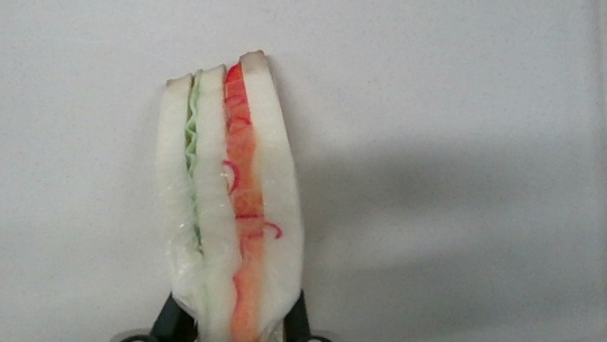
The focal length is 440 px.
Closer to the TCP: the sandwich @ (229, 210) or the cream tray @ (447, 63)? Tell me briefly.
The sandwich is nearer.
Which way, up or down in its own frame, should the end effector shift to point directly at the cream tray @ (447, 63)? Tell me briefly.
Move the gripper up.
